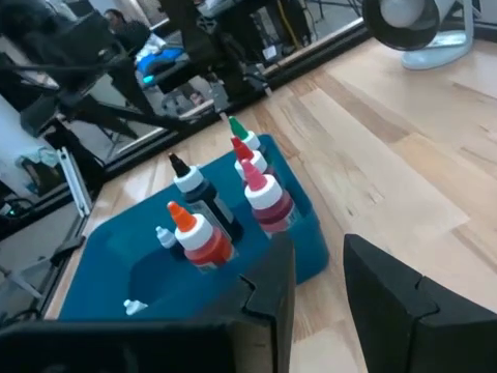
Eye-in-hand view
<question>To drop the blue tray located at [130, 269] out of the shot soonest, which way should the camera pan, left or right?
[1] left
[2] right</question>
<answer>2</answer>
<question>After the wrist spins the camera 180 degrees about its viewing axis, where does the blue tray located at [130, 269] appear, left or right?
[1] right
[2] left</question>
<answer>1</answer>
